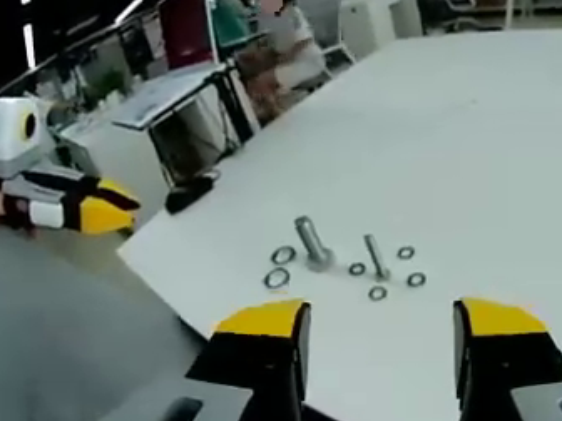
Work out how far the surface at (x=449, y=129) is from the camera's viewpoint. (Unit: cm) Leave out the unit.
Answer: 54
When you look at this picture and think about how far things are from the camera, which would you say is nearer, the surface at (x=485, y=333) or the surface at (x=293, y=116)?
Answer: surface at (x=485, y=333)
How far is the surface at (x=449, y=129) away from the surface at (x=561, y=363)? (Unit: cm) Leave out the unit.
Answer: 56
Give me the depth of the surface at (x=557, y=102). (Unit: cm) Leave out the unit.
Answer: 46
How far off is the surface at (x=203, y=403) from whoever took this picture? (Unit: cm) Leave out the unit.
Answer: 7
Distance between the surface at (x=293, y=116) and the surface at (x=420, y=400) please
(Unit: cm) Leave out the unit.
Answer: 75
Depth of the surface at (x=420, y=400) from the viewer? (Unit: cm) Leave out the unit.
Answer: 24
